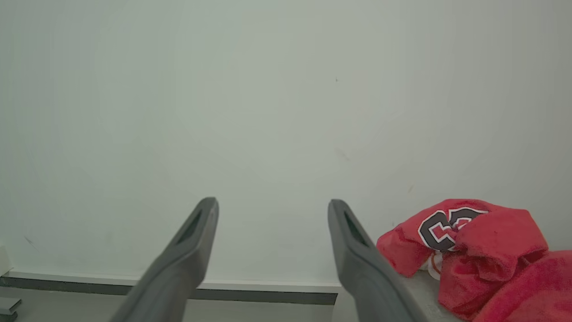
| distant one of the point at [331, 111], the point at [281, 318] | The point at [281, 318]. |
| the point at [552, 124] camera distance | 59.1 centimetres. |
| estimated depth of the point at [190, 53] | 60.9 centimetres. |
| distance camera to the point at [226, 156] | 66.4 centimetres. |
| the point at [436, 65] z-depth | 58.2 centimetres. |
